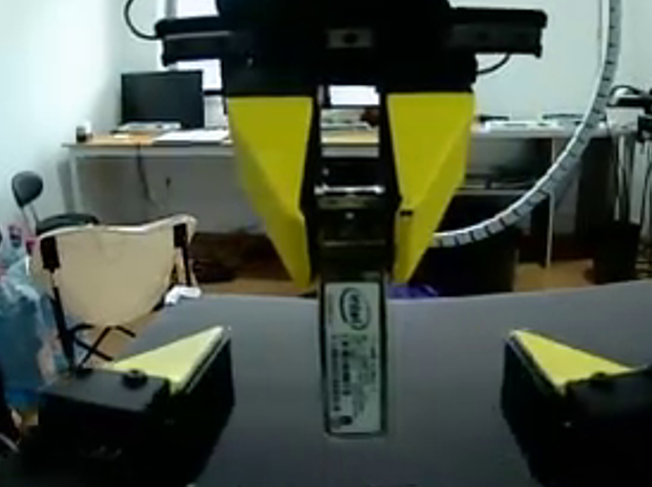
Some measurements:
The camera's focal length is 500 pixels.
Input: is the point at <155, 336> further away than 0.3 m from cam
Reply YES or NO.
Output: YES
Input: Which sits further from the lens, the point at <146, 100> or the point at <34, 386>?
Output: The point at <146, 100>
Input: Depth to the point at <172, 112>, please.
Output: Roughly 2.93 m
